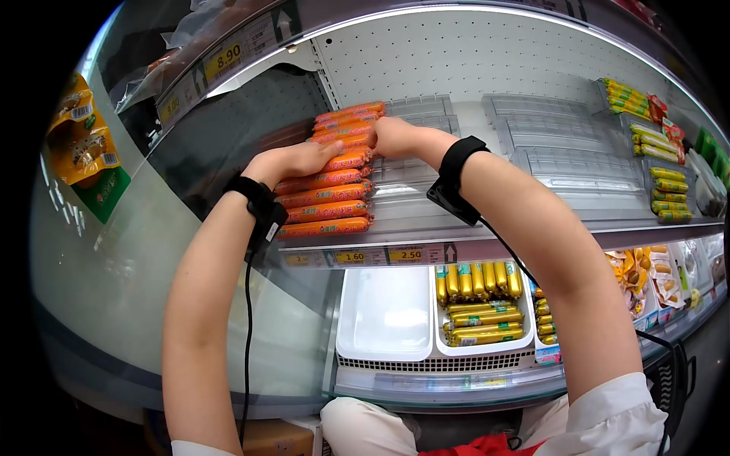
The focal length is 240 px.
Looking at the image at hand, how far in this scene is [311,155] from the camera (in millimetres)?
284

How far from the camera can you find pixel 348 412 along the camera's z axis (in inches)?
13.63

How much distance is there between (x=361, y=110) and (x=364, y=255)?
320 mm

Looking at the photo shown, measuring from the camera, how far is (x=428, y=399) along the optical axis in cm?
43.0

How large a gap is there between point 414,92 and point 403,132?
0.395 m

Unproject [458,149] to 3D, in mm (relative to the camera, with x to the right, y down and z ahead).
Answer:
(69, -91, 204)

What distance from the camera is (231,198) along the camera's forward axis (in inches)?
7.52

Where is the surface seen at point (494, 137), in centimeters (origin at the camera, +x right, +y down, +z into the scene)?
(23.0, -23.0, 42.5)

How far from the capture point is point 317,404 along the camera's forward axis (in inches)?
15.88

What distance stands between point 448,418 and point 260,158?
0.885m

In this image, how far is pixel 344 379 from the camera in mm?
507

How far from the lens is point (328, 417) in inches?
13.59

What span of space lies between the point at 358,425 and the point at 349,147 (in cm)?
50.8

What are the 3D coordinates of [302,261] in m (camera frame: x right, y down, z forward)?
(-0.138, 0.028, 0.364)

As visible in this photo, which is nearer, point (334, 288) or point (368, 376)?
point (368, 376)

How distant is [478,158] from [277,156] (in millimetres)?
216

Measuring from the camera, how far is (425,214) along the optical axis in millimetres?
323

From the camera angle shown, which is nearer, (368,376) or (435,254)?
(435,254)

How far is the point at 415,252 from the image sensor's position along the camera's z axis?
31.7cm

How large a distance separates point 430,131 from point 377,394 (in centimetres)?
52.6

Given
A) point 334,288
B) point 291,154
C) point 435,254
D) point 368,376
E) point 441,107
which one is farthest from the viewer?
point 334,288

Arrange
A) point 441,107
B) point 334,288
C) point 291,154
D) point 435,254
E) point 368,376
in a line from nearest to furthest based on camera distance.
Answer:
point 291,154
point 435,254
point 441,107
point 368,376
point 334,288

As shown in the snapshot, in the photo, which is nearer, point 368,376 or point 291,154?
point 291,154
